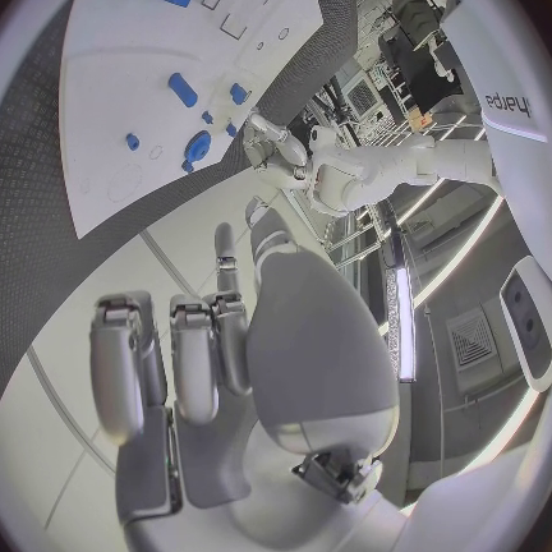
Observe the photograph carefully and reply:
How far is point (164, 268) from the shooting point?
116.6 centimetres

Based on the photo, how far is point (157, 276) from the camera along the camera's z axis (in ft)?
3.730

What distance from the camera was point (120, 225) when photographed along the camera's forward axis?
0.819ft

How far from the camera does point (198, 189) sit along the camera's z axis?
19.49 inches

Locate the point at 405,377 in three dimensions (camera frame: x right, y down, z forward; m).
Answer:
(0.441, 0.270, 0.452)

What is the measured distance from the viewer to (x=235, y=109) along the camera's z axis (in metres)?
0.286

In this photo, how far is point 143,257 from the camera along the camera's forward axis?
1.089 m

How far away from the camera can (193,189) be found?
17.98 inches

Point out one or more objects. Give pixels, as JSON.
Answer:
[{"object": "board", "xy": [115, 84]}]

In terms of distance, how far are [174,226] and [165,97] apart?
129.3cm

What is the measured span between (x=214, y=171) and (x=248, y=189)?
0.966 m

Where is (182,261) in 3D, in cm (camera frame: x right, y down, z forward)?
(-74.1, -9.3, 123.1)

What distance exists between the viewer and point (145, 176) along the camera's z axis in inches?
8.77

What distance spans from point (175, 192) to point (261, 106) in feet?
0.932

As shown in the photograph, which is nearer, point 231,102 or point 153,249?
point 231,102

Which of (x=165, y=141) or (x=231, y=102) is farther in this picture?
(x=231, y=102)

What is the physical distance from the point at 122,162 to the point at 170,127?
8.4 centimetres

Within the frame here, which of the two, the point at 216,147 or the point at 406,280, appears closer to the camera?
the point at 216,147
